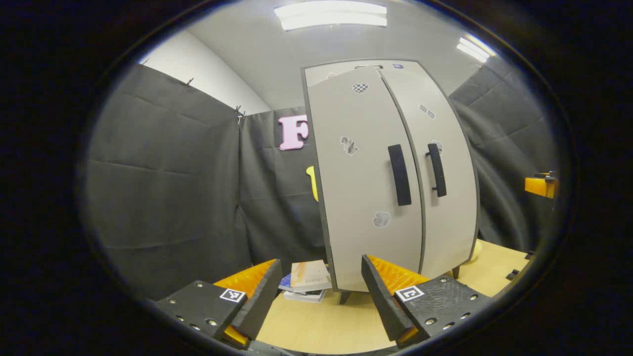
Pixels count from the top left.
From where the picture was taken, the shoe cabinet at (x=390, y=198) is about 38 cm away.
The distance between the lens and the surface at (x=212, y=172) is 82 cm.
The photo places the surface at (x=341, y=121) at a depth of 44 cm.
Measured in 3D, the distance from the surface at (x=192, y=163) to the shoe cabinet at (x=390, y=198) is 96 cm.
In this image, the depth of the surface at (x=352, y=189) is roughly 42 cm.
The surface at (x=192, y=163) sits 69 cm from the camera.
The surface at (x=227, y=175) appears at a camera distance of 94 cm.
